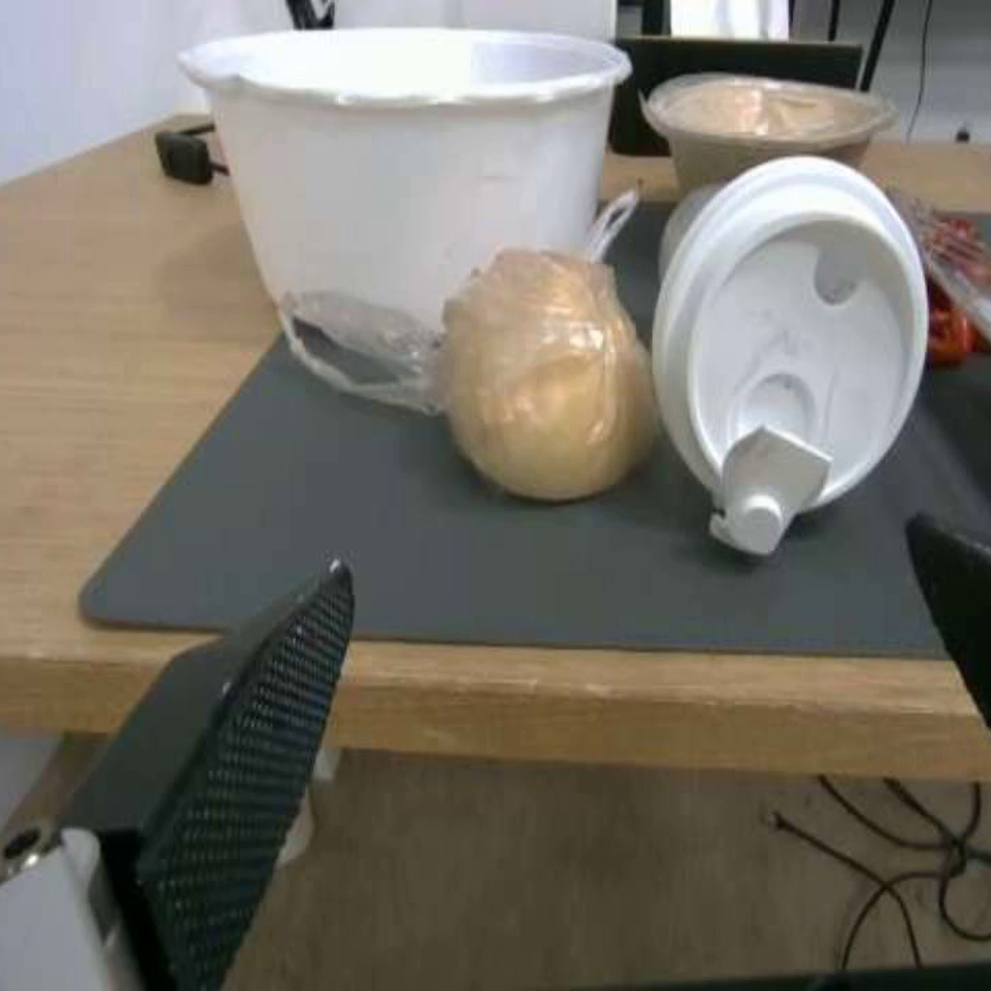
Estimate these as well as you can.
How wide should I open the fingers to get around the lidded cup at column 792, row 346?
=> 8.6 centimetres.
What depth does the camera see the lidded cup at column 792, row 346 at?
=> 20.9 centimetres.
